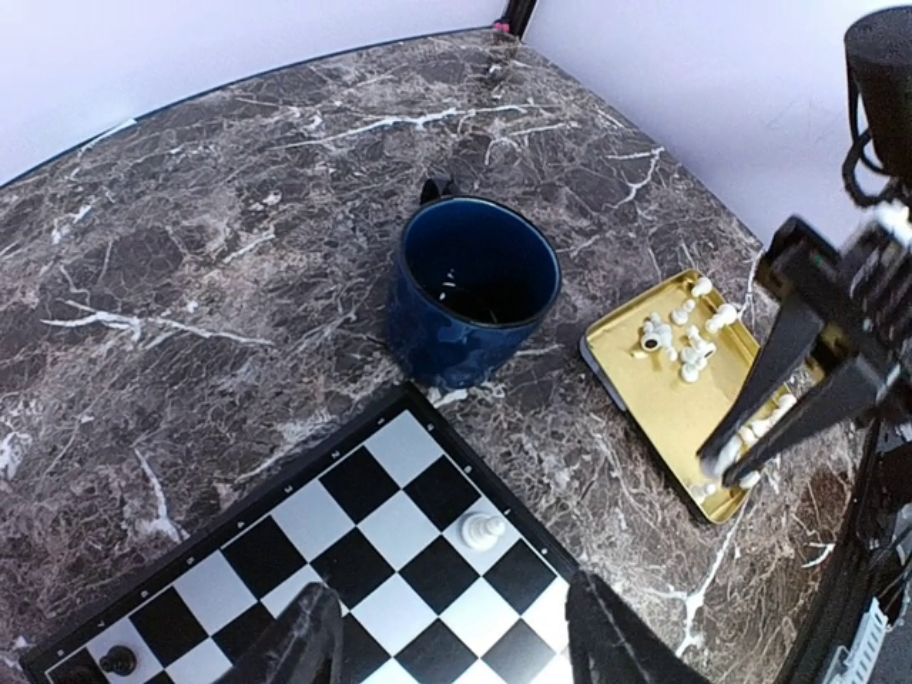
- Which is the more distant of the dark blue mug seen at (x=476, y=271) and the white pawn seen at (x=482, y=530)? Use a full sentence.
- Of the dark blue mug seen at (x=476, y=271) and the white pawn seen at (x=482, y=530), the more distant from the viewpoint is the dark blue mug.
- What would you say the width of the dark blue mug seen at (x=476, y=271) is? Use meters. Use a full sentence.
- The true width of the dark blue mug seen at (x=476, y=271) is 0.077 meters.
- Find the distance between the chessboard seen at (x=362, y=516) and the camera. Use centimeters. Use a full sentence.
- Relative to the camera, the chessboard seen at (x=362, y=516) sits at a depth of 23.9 centimeters.
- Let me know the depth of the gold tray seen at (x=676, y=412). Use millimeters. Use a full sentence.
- The distance between the lens and the gold tray seen at (x=676, y=412) is 337 millimeters.
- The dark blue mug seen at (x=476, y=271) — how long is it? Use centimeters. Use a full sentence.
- Based on the photo, the length of the dark blue mug seen at (x=476, y=271) is estimated at 11.4 centimeters.
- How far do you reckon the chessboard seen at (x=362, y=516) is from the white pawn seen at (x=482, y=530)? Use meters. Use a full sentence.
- The segment joining the chessboard seen at (x=362, y=516) and the white pawn seen at (x=482, y=530) has a length of 0.062 meters.
